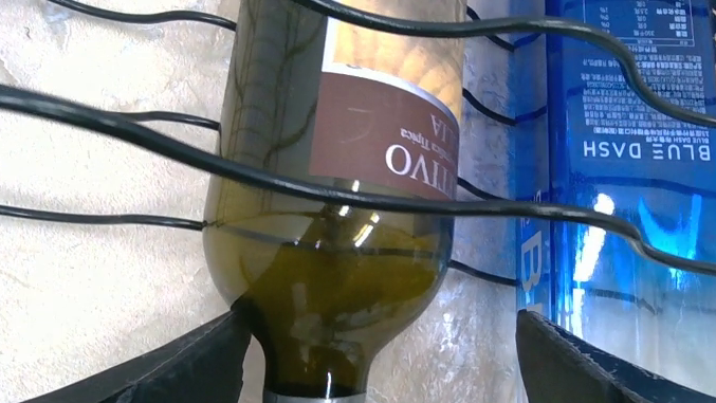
the wine bottle seen at <342, 106> approach depth from the fingertips: 0.6 inches
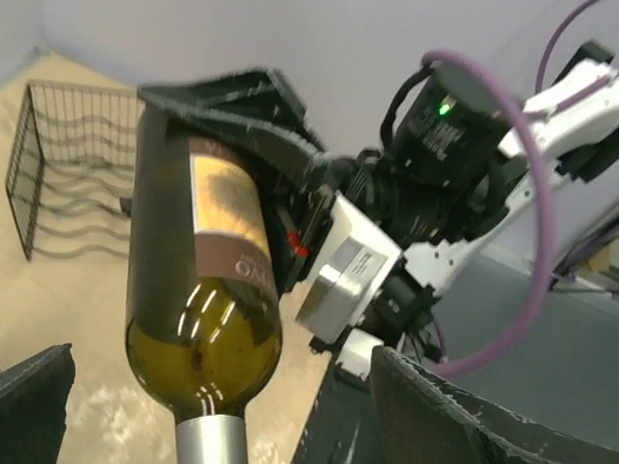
the wine bottle seen at <204, 319> approach depth from the fingertips: 1.7 inches
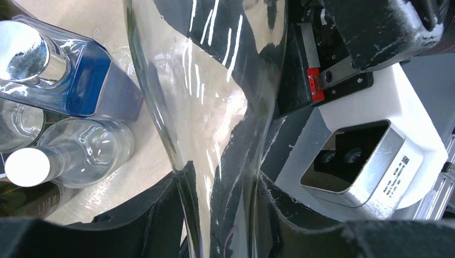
the bottle seen at <62, 76> approach depth from the fingertips: 1.9 inches
